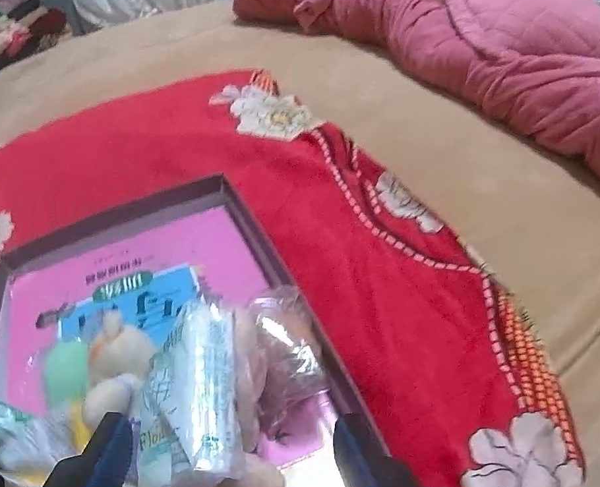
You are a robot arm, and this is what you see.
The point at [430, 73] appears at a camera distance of 23 inches.
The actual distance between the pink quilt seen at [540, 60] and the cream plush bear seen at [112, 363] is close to 23 inches.
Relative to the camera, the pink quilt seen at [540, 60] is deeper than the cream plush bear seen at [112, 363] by 11 inches.
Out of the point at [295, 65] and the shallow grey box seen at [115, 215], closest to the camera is the shallow grey box seen at [115, 215].
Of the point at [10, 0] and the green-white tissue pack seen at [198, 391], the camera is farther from the point at [10, 0].
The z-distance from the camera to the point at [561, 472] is 7 inches.
